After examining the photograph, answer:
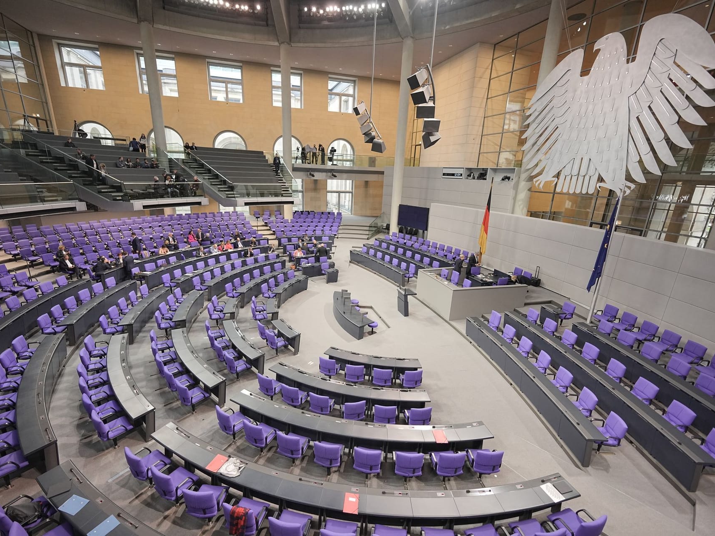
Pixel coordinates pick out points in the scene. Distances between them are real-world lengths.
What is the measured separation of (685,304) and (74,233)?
23536 mm

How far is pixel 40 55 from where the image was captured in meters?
21.8

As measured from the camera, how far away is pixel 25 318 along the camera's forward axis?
8.40 meters

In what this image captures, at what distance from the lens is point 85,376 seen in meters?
6.57

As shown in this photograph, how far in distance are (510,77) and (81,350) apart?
2225cm

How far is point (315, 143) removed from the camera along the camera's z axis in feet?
97.2

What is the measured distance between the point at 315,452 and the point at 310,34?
82.0 ft

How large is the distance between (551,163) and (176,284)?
13.3 meters

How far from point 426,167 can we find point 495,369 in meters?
17.0

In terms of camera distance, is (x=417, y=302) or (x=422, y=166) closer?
(x=417, y=302)

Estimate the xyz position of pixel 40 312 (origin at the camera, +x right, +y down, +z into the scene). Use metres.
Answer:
(-8.41, 1.18, 8.91)

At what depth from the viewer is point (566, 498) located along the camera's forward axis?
4.52 metres

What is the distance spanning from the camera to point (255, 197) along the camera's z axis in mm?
21627

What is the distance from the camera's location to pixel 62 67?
22.7m

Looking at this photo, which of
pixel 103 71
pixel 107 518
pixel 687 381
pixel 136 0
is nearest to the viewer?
pixel 107 518

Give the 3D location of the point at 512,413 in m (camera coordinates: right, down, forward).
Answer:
(3.31, 3.10, 7.29)

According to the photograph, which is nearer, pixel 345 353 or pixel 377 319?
pixel 345 353

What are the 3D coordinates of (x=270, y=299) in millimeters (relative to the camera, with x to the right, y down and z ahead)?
(-2993, 1090, 11700)

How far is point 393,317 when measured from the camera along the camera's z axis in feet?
39.9

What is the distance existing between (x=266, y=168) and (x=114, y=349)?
20.1 meters

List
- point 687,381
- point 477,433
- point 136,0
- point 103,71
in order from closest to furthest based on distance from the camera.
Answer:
1. point 477,433
2. point 687,381
3. point 136,0
4. point 103,71

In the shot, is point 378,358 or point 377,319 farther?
point 377,319

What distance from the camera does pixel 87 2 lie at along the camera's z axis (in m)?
17.7
